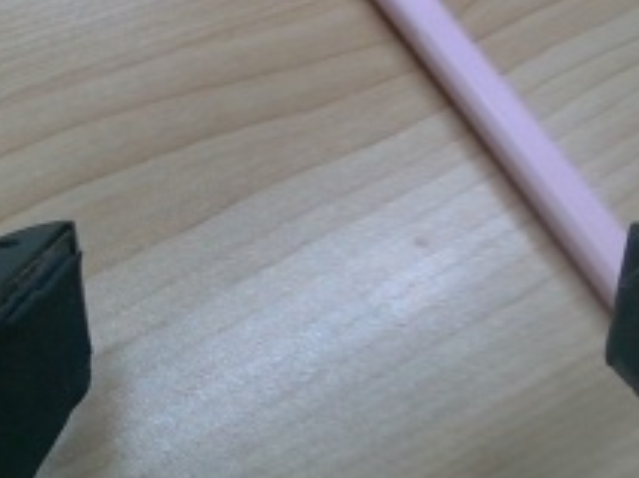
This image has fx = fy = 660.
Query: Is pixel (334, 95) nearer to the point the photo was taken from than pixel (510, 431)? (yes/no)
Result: No.
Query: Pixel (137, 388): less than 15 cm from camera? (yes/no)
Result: Yes.
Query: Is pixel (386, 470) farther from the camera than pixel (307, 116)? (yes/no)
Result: No.
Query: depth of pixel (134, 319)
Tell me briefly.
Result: Pixel (134, 319) sits about 11.9 cm away.
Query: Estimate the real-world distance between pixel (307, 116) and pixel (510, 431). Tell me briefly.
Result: Somewhere around 7.7 cm.
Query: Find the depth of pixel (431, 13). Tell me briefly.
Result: That's 16.1 cm.
